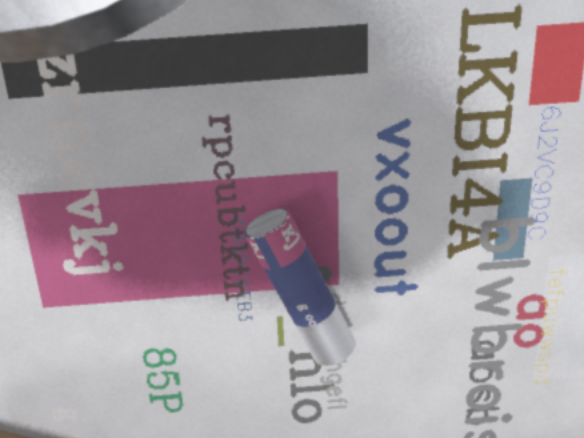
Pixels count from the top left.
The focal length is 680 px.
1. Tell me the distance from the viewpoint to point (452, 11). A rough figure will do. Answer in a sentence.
The depth is 0.18 meters.
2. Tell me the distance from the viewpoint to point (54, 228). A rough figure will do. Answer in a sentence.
The depth is 0.20 meters.
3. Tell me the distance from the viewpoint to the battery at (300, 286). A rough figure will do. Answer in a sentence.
The depth is 0.20 meters.
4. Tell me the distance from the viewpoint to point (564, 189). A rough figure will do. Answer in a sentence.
The depth is 0.21 meters.
